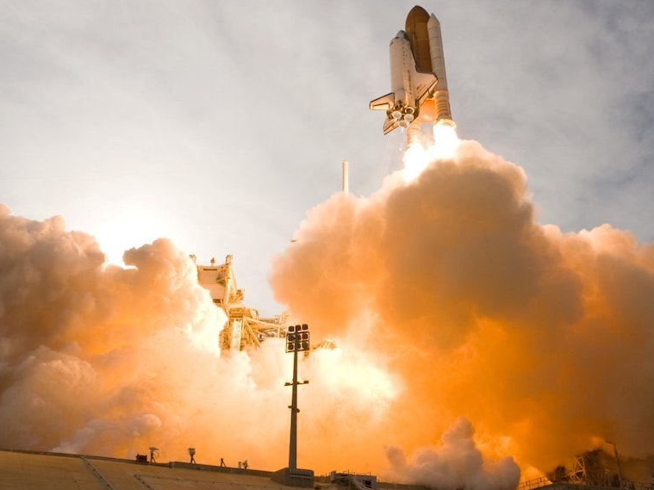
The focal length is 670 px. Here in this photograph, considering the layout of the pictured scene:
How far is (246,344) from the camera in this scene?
72.3m

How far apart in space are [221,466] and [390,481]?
1276 centimetres

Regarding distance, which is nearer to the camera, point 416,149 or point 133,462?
point 133,462

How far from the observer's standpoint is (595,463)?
53.3 metres

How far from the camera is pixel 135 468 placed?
35.7 m

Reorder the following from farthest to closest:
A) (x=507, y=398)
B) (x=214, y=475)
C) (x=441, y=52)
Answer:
(x=441, y=52) → (x=507, y=398) → (x=214, y=475)

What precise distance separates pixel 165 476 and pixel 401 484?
18.1 m

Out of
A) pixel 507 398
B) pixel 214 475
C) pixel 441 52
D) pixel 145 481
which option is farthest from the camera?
pixel 441 52

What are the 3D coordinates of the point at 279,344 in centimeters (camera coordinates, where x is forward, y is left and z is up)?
(7054, 489, -1052)

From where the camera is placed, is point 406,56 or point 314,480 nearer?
point 314,480

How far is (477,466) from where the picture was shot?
157 ft

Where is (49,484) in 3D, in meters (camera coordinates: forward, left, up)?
(26.82, 10.95, -9.50)

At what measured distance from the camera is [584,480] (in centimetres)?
5175

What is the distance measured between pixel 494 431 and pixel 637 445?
33.8 ft

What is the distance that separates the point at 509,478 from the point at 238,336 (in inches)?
1256

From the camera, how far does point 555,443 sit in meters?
49.5

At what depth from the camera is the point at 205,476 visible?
36739 millimetres

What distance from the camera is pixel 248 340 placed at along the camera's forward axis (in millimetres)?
72611

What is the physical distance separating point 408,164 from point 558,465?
27.2 metres

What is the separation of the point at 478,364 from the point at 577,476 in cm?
1439

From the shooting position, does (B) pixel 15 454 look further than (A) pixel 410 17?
No

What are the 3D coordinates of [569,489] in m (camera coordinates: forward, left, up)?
(45.93, -17.13, -17.28)

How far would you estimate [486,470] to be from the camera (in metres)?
48.3
